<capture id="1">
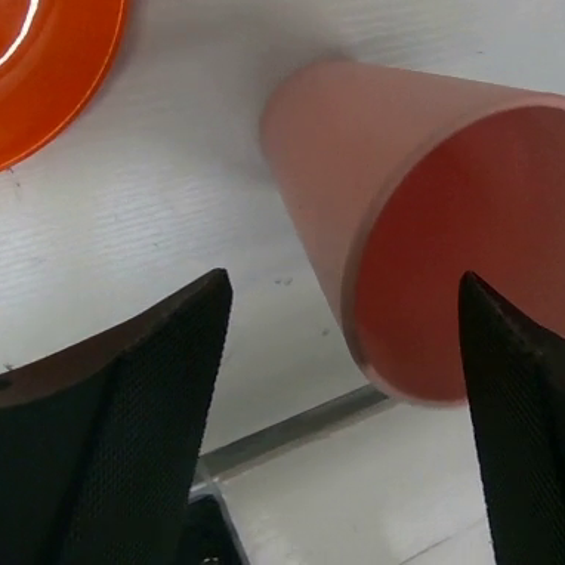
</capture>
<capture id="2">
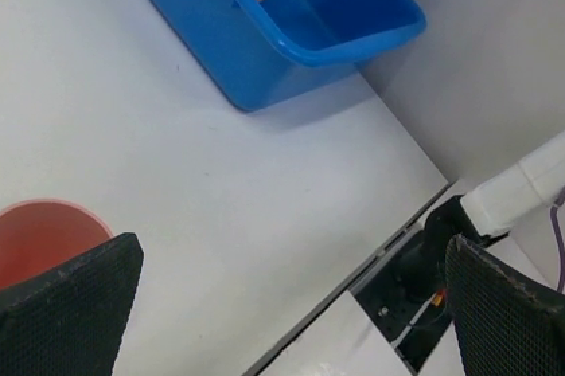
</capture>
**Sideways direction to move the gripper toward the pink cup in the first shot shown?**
right

